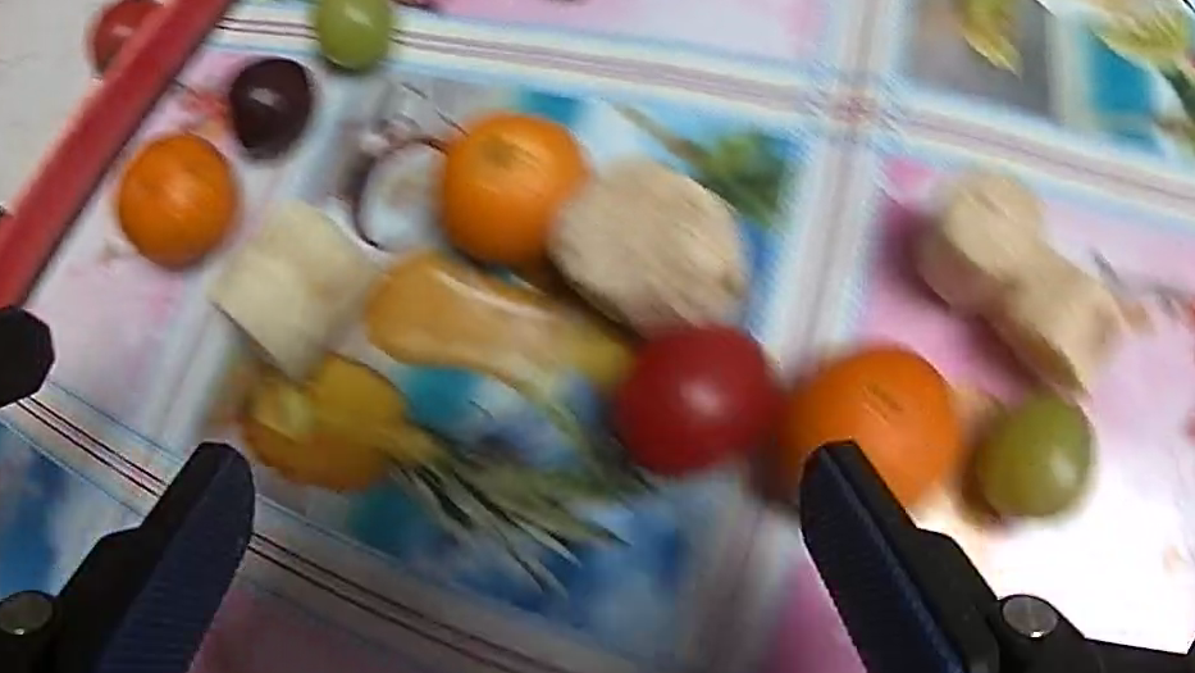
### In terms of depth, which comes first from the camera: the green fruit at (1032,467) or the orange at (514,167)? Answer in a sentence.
The closer one is the green fruit.

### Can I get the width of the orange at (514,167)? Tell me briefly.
Around 2.7 cm across.

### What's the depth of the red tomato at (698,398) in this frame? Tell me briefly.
Close to 13.6 cm.

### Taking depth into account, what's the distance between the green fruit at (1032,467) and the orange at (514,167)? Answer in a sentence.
It comes to 12.0 cm.

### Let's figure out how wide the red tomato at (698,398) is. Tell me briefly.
Something like 3.1 cm.

